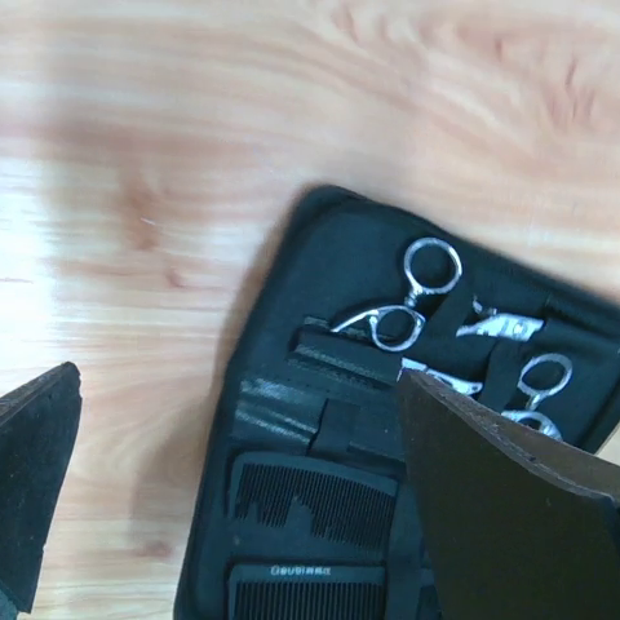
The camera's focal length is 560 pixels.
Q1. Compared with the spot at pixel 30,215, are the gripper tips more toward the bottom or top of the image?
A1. Bottom

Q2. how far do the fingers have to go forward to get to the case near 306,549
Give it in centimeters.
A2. 0.5 centimeters

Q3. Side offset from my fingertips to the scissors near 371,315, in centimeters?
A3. Right: 6.1 centimeters

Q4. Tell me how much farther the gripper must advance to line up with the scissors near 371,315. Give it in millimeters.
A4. 83 millimeters

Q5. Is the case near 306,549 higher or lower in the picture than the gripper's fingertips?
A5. Lower

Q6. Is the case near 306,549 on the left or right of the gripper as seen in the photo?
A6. Right

